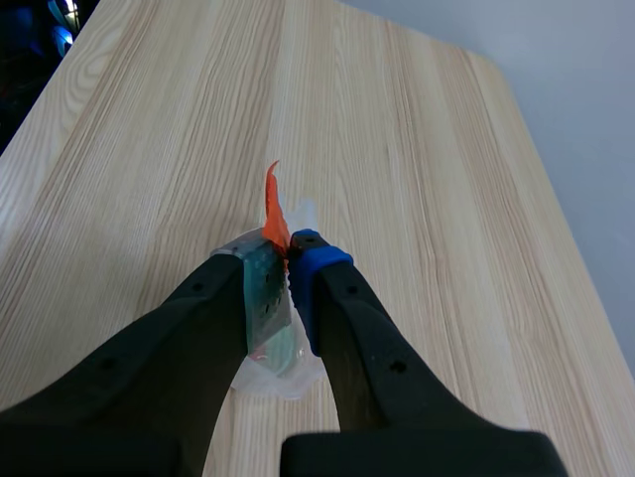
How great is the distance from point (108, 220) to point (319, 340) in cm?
25.9

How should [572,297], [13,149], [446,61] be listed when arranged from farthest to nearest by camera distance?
[446,61]
[572,297]
[13,149]

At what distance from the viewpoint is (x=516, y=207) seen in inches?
19.16

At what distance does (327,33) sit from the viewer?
1.823 ft

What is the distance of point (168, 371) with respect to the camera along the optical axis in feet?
0.233

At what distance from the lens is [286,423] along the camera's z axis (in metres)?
0.265

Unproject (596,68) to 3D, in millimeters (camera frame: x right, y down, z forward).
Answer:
(443, -273, 620)

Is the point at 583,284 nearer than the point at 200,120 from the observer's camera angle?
No

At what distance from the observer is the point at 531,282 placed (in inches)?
16.61

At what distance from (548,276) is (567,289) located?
0.084ft

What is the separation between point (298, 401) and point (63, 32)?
1193 millimetres

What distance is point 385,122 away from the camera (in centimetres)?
48.7

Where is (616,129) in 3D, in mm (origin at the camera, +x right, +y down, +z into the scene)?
(497, -181, 650)

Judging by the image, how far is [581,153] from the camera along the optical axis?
70.0cm

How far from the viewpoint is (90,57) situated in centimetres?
38.2

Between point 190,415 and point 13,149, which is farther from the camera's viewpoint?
point 13,149

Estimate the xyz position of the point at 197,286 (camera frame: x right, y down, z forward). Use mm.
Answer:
(-30, 12, 93)

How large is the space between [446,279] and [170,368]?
1.138 ft

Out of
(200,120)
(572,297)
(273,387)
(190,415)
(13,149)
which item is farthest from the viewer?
(572,297)

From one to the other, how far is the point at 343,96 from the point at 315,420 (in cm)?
37.4

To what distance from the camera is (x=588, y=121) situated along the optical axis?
66.6cm

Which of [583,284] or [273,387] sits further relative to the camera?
[583,284]

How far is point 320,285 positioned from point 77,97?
0.363m
